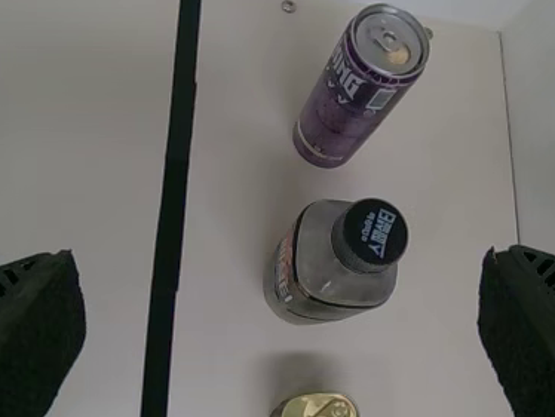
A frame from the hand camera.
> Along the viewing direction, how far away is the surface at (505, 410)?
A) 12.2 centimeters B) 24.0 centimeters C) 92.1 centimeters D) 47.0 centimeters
D
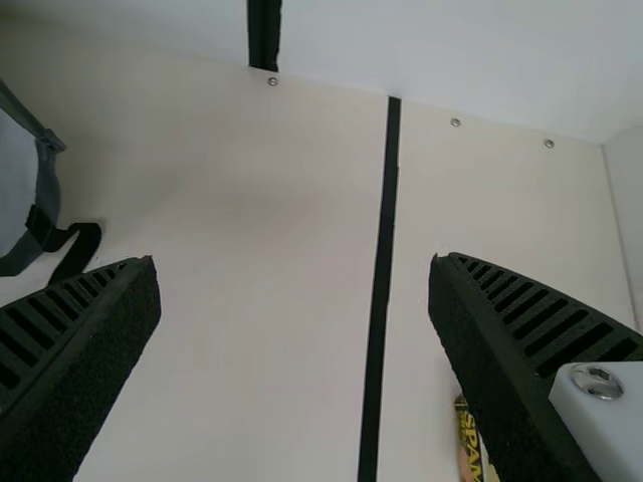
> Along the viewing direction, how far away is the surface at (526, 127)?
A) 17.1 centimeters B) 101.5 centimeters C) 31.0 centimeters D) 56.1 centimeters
D
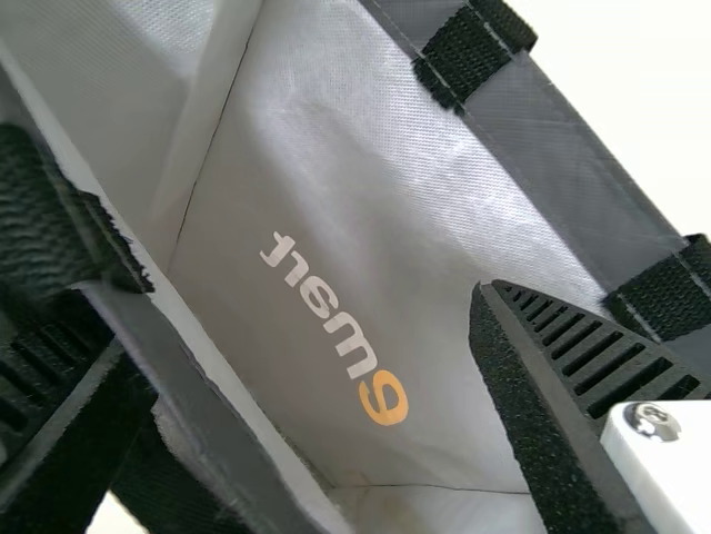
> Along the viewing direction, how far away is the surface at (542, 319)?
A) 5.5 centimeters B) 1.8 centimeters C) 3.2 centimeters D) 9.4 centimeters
D
